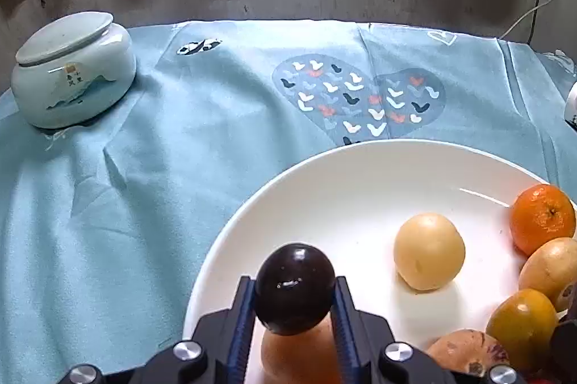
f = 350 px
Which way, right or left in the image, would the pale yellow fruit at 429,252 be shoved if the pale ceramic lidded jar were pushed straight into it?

Right

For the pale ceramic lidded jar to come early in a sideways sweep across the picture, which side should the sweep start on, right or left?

Left

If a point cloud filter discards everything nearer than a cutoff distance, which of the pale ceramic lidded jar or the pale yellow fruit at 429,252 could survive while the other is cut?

The pale ceramic lidded jar

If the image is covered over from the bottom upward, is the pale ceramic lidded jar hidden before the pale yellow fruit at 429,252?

No

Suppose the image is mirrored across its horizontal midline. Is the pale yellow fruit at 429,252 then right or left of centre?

Right

